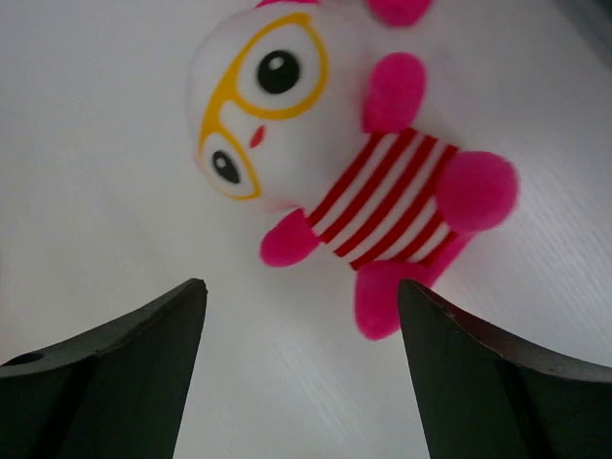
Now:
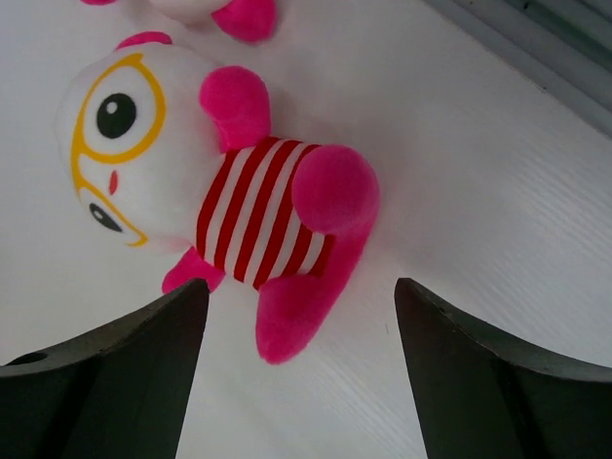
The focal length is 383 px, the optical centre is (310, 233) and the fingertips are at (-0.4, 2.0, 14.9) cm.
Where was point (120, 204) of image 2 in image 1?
[257, 158]
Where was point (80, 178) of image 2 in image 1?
[216, 123]
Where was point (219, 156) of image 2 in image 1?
[363, 135]
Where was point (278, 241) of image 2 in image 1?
[402, 228]
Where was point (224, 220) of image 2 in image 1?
[356, 197]
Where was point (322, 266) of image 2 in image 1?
[433, 258]
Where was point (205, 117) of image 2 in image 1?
[360, 95]
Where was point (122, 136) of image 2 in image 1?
[280, 94]
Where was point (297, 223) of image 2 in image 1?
[428, 215]
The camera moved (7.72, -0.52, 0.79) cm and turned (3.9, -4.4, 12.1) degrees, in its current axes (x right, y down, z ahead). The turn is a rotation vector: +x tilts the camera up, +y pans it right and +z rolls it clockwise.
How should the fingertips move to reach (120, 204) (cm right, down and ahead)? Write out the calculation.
Match in image 1: (257, 158)
Lens distortion: small
With the camera's turn undone = (257, 158) rotated by (-3.9, 4.4, -12.1) degrees = (275, 195)
Shift in x = 275 - 120 = 155 px
Pixels from centre = 275 - 310 = -35 px
Depth = (focal length × move right - pixels from centre × move ahead) / shift = (383 × 7.72 - (-35) × 0.79) / 155 = (2956.76 - (-27.65)) / 155 = 2984.41 / 155 = 19.3 cm
Right of the camera = (x - centre x) × depth / focal length = (120 - 310) × 19.3 / 383 = -9.6 cm
Down from the camera = (y - centre y) × depth / focal length = (204 - 233) × 19.3 / 383 = -1.5 cm
From the fingertips = (right, down, depth) - fingertips = (-9.6, -1.5, 19.3) - (-0.4, 2.0, 14.9) = (-9.2, -3.5, 4.4) cm
Would closing now pinch that exact spot? no
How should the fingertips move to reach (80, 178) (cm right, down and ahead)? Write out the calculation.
Match in image 1: (216, 123)
Lens distortion: small
With the camera's turn undone = (216, 123) rotated by (-3.9, 4.4, -12.1) degrees = (230, 170)
Shift in x = 230 - 80 = 150 px
Pixels from centre = 230 - 310 = -80 px
Depth = (focal length × move right - pixels from centre × move ahead) / shift = (383 × 7.72 - (-80) × 0.79) / 150 = (2956.76 - (-63.2)) / 150 = 3019.96 / 150 = 20.1 cm
Right of the camera = (x - centre x) × depth / focal length = (80 - 310) × 20.1 / 383 = -12.1 cm
Down from the camera = (y - centre y) × depth / focal length = (178 - 233) × 20.1 / 383 = -2.9 cm
From the fingertips = (right, down, depth) - fingertips = (-12.1, -2.9, 20.1) - (-0.4, 2.0, 14.9) = (-11.7, -4.9, 5.2) cm
Would closing now pinch that exact spot? no
